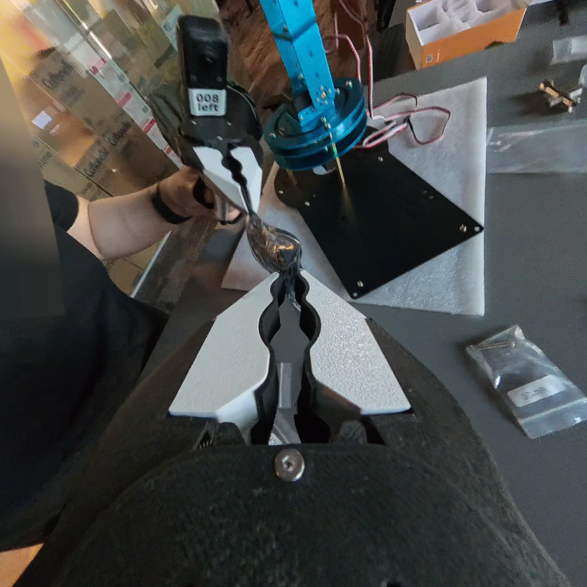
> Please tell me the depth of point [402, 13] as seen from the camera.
1.184 meters
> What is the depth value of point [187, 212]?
0.350 meters
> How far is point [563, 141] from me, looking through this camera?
0.229 meters
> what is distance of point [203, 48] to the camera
0.227 meters
